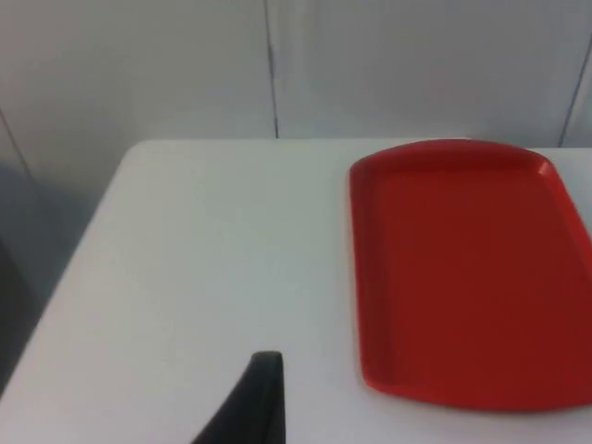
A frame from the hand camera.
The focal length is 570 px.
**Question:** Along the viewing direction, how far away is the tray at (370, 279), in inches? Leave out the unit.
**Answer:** 23.8

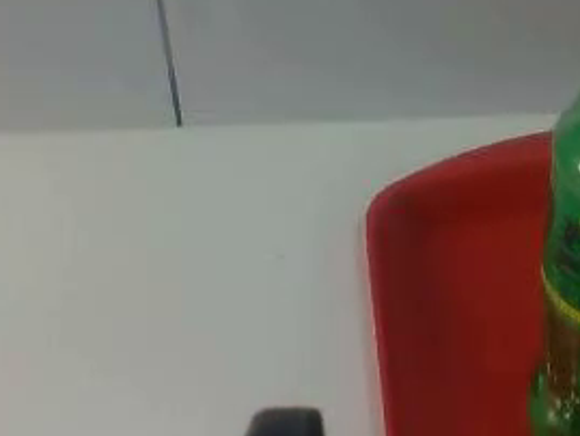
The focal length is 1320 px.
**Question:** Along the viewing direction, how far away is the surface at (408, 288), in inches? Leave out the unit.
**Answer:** 24.7

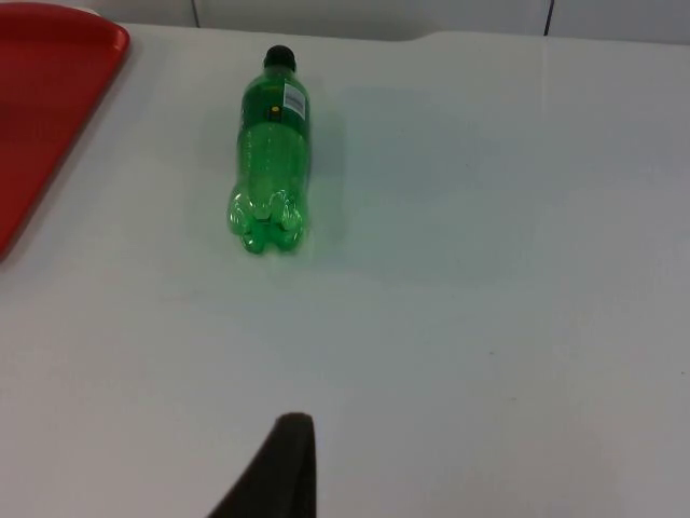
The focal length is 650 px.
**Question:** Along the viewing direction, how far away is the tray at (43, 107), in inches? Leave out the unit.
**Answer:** 25.7

